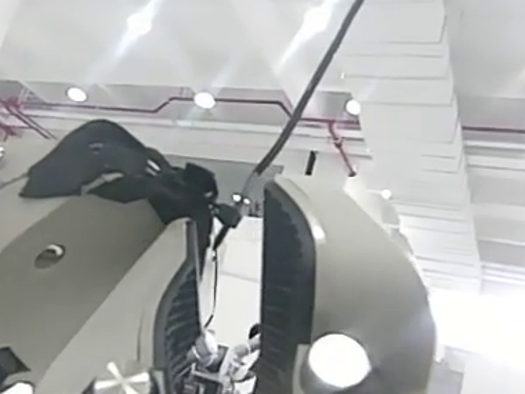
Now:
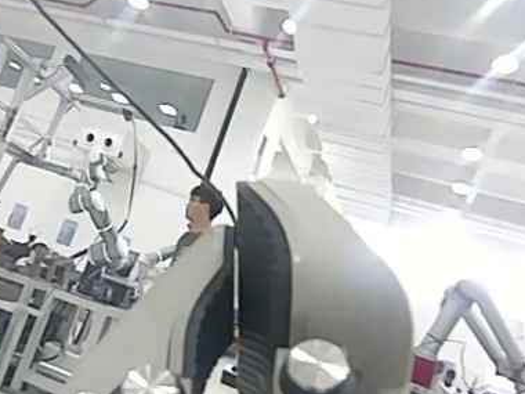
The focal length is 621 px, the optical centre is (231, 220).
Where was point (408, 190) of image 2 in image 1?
[497, 256]
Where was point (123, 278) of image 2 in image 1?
[214, 374]
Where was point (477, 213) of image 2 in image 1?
out of view
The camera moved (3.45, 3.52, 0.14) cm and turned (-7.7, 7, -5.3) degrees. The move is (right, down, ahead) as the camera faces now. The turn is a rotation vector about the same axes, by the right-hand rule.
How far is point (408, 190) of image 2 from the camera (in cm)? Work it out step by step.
In image 1: (497, 256)
Lens distortion: small
With the camera's turn undone = (497, 256) rotated by (7.7, -7, 5.3) degrees = (411, 193)
Parallax in x = 411 − 408 = 3 px, too small to triangulate
Depth ≈ 667.4 cm
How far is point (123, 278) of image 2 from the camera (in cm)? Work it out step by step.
In image 1: (214, 374)
Lens distortion: small
With the camera's turn undone = (214, 374) rotated by (7.7, -7, 5.3) degrees = (129, 283)
Parallax in x = 129 − 123 = 6 px, too small to triangulate
Depth ≈ 438.2 cm
